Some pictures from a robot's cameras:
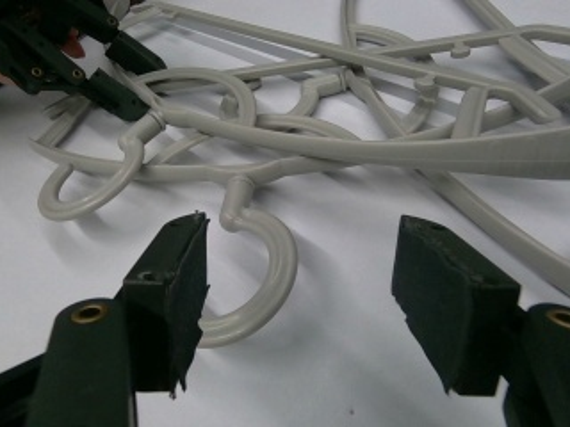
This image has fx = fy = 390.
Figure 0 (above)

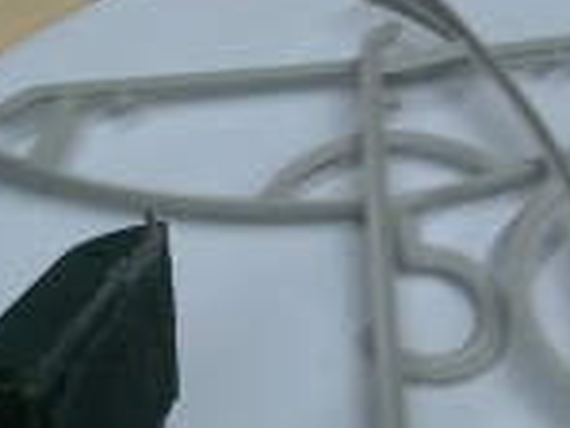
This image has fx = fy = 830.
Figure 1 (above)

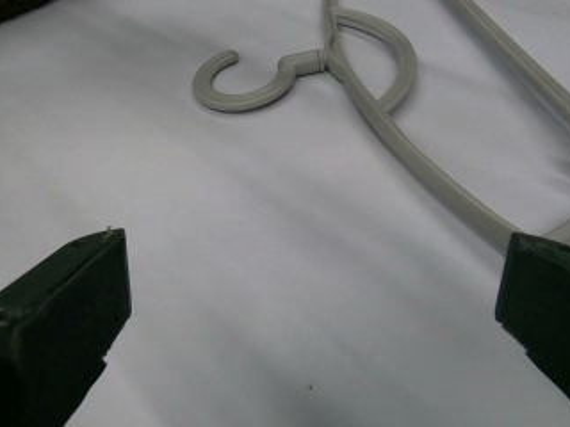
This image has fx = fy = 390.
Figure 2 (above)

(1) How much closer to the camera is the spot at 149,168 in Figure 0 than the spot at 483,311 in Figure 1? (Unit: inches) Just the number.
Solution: 4.7
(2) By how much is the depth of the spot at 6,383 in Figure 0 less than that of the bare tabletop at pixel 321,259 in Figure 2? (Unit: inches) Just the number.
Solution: 4.1
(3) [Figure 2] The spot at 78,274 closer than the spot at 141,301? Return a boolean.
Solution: True
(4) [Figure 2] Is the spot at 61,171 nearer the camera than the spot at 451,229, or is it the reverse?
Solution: spot at 451,229
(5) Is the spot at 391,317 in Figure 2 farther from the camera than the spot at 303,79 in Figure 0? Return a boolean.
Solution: False
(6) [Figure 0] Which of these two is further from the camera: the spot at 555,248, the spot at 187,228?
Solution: spot at 555,248
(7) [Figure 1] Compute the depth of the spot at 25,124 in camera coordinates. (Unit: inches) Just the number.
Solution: 16.6
